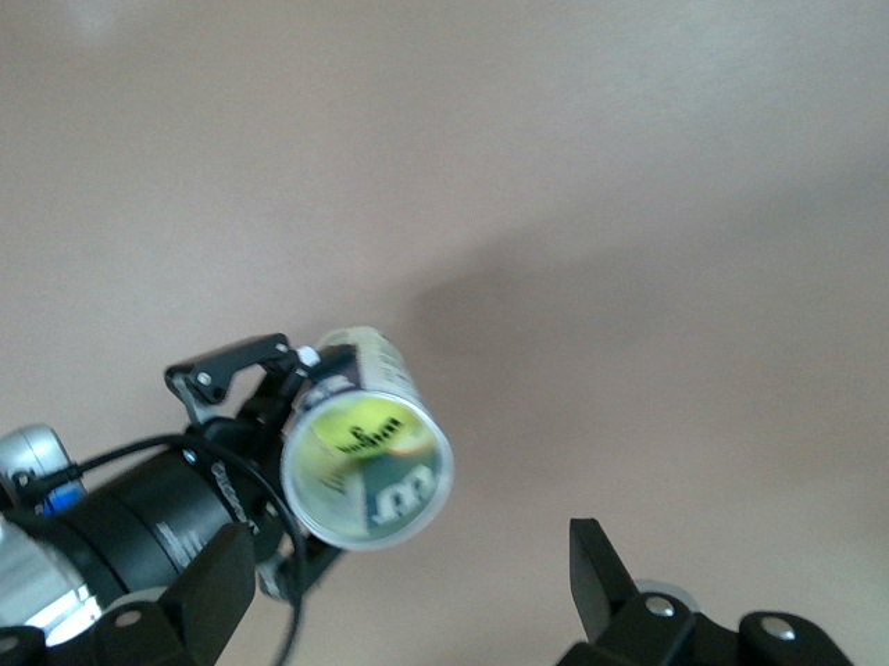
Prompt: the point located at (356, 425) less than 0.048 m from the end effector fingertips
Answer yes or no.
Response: No

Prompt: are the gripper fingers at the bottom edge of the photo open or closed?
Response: open, spread wide apart

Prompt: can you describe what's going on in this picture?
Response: a black and silver robot arm comes in from the lower left, with a round container with a pale rim and green and yellow colors at its end. black gripper fingers poke in along the bottom edge. behind it all is a plain beige-grey surface with soft shadows.

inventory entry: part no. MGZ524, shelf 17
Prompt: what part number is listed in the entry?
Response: the part number listed is MGZ524.

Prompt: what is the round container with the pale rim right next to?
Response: it's right next to the black end of the robot arm on the left.

